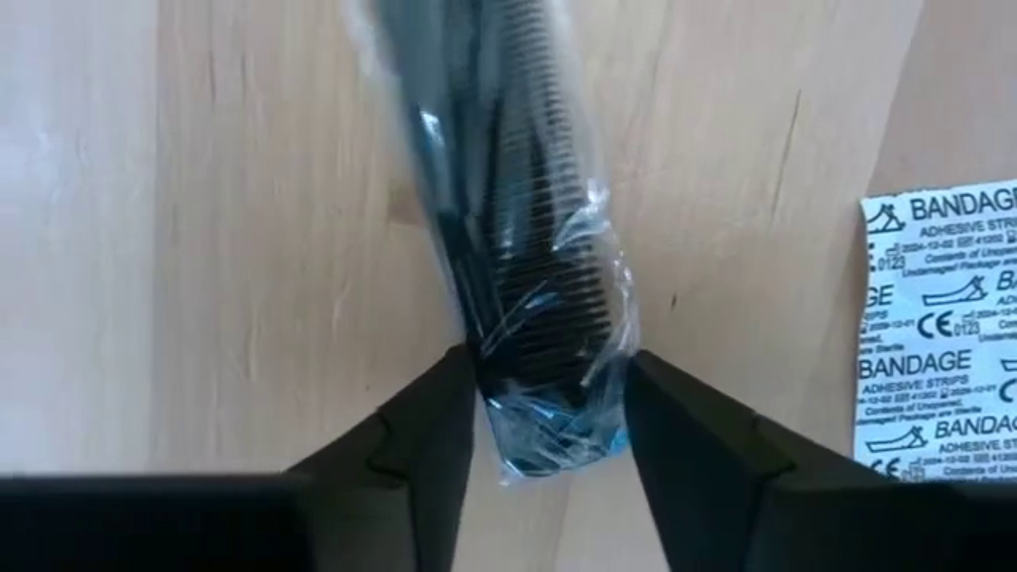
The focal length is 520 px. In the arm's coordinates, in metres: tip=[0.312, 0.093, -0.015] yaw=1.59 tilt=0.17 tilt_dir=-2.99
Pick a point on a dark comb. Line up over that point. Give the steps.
Dark comb: pixel (533, 270)
Going straight down, the gripper lands at: (556, 370)
Gap right in the picture ≈ -0.006 m
Gap up in the picture ≈ 0.022 m
Picture right, in the arm's axes = (cos(yaw), sin(yaw)) = (cos(1.59), sin(1.59)) = (-0.019, 1.000)
Picture up, in the arm's axes = (-sin(yaw), cos(yaw)) = (-1.000, -0.019)
Move = gap right · picture right + gap up · picture up = -0.006 · (-0.019, 1.000) + 0.022 · (-1.000, -0.019) = (-0.022, -0.006) m
Goal = tip + move = (0.312, 0.093) + (-0.022, -0.006) = (0.290, 0.087) m
Distance to move = √((-0.022)² + (-0.006)²) = 0.023 m
Already lined up (within 0.02 m)? 0.023 ≥ 0.02, so no
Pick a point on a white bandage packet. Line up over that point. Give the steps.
White bandage packet: pixel (938, 320)
Going straight down, the gripper lands at: (556, 370)
Gap right in the picture ≈ 0.079 m
Gap up in the picture ≈ 0.011 m
Picture right, in the arm's axes = (cos(yaw), sin(yaw)) = (cos(1.59), sin(1.59)) = (-0.019, 1.000)
Picture up, in the arm's axes = (-sin(yaw), cos(yaw)) = (-1.000, -0.019)
Move = gap right · picture right + gap up · picture up = 0.079 · (-0.019, 1.000) + 0.011 · (-1.000, -0.019) = (-0.013, 0.079) m
Goal = tip + move = (0.312, 0.093) + (-0.013, 0.079) = (0.299, 0.172) m
Distance to move = √((-0.013)² + 0.079²) = 0.080 m
Already lined up (within 0.02 m)? 0.080 ≥ 0.02, so no
